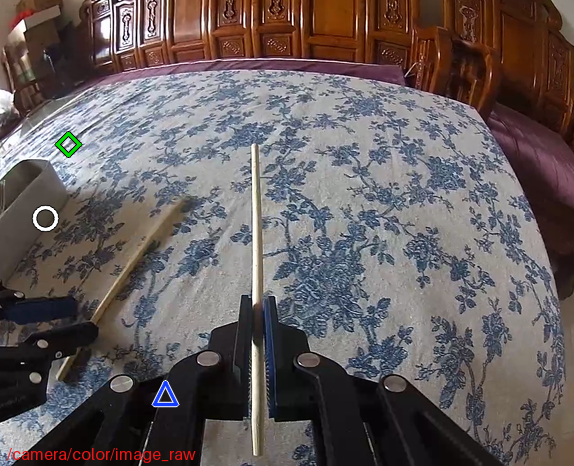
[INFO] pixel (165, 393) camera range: 59 millimeters.
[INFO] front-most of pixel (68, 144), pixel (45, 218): Pixel (45, 218).
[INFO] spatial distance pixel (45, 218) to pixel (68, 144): 237 millimeters.
